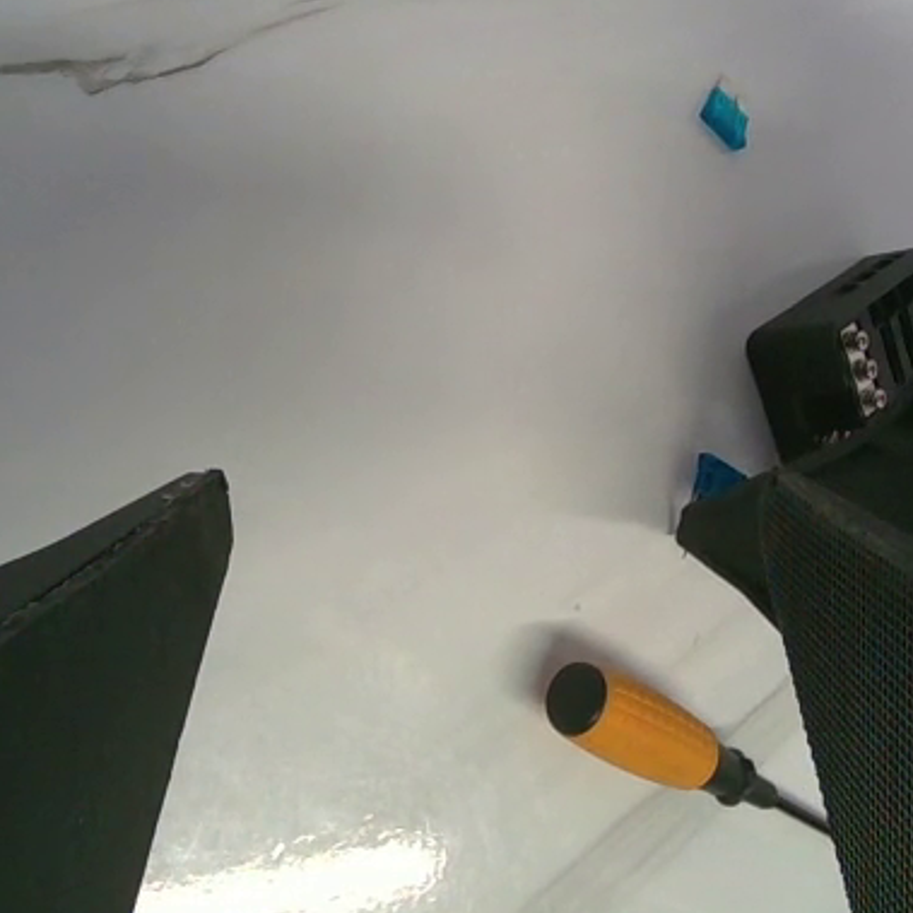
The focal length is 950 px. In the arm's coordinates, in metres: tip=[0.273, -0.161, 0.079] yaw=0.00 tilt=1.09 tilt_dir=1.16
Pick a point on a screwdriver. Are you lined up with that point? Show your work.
Screwdriver: pixel (634, 728)
Where the gripper would land if it went straight down: (264, 472)
Error right in the picture ≈ 0.090 m
Error up in the picture ≈ -0.066 m
Picture right, in the arm's axes = (cos(yaw), sin(yaw)) = (cos(0.00), sin(0.00)) = (1.000, 0.000)
Picture up, in the arm's axes = (-sin(yaw), cos(yaw)) = (0.000, 1.000)
Move = error right × picture right + error up × picture up = 0.090 × (1.000, 0.000) + (-0.066) × (0.000, 1.000) = (0.090, -0.066) m
Target = tip + move = (0.273, -0.161) + (0.090, -0.066) = (0.363, -0.227) m
Length of the move = √(0.090² + (-0.066)²) = 0.112 m
Lined up (within 0.02 m)? 0.112 ≥ 0.02, so no
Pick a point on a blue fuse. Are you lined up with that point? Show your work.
Blue fuse: pixel (721, 114)
Where the gripper would land if it went straight down: (264, 472)
Error right in the picture ≈ 0.150 m
Error up in the picture ≈ 0.111 m
Picture right, in the arm's axes = (cos(yaw), sin(yaw)) = (cos(0.00), sin(0.00)) = (1.000, 0.000)
Picture up, in the arm's axes = (-sin(yaw), cos(yaw)) = (0.000, 1.000)
Move = error right × picture right + error up × picture up = 0.150 × (1.000, 0.000) + 0.111 × (0.000, 1.000) = (0.150, 0.111) m
Target = tip + move = (0.273, -0.161) + (0.150, 0.111) = (0.423, -0.050) m
Length of the move = √(0.150² + 0.111²) = 0.187 m
Lined up (within 0.02 m)? 0.187 ≥ 0.02, so no
